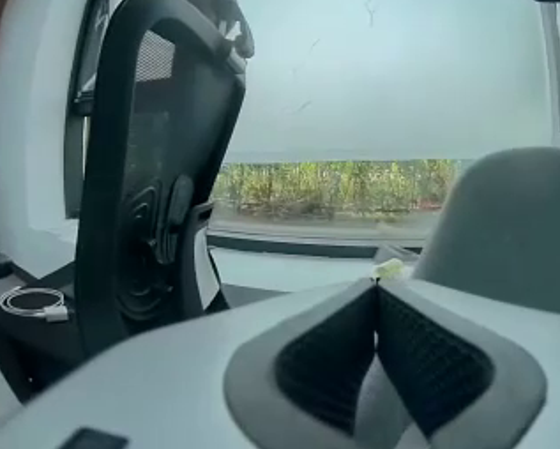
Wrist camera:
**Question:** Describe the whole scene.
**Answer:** This is an indoor view across a pale surface, with dark gripper fingers in the foreground and seats behind it. A large window at the back is mostly covered by something pale, leaving a strip of green plants visible below. A white cable rests on a dark surface to the left.

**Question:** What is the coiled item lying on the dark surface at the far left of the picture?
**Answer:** A white cable

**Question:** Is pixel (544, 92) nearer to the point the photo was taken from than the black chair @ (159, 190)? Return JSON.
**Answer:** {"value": false}

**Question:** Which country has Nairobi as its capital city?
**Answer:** Kenya

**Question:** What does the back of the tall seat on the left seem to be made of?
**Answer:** Black mesh in a plastic frame

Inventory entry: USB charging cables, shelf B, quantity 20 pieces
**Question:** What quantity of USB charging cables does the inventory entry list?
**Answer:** 20 pieces

